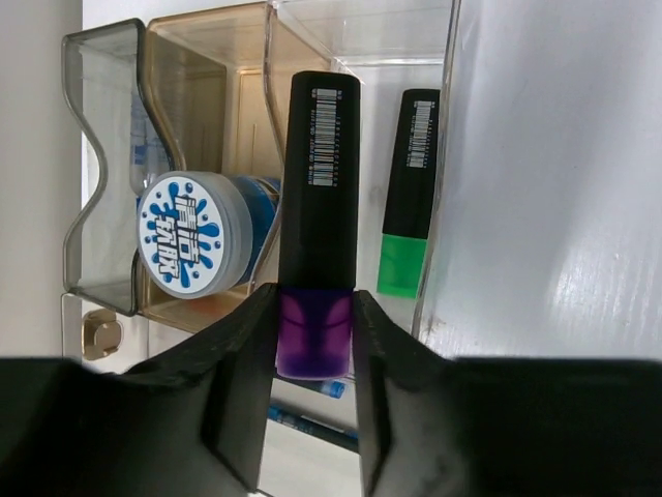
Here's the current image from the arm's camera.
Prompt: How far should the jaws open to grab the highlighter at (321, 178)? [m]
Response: 0.025 m.

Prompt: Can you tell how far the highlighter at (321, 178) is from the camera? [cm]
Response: 13.5 cm.

